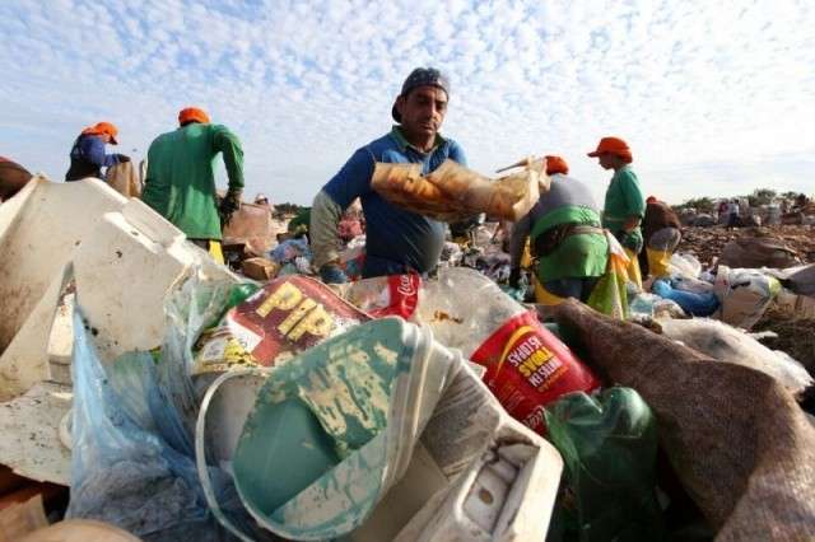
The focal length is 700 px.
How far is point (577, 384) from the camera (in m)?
1.700
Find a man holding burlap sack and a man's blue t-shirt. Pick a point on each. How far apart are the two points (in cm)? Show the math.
Man holding burlap sack: at (383, 218), depth ≈ 267.0 cm
Man's blue t-shirt: at (390, 220), depth ≈ 265.9 cm
Offset in the image plane ≈ 2.7 cm
Depth offset = 267.0 - 265.9 = 1.1 cm
Straight-line distance = √(offset in the image plane² + depth offset²) = √(2.7² + 1.1²) = 2.9 cm
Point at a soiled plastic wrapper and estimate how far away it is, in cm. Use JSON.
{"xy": [460, 190], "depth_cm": 210.3}
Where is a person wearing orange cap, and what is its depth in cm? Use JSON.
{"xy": [194, 178], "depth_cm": 425.1}
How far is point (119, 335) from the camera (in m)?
1.817
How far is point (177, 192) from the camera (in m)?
4.218
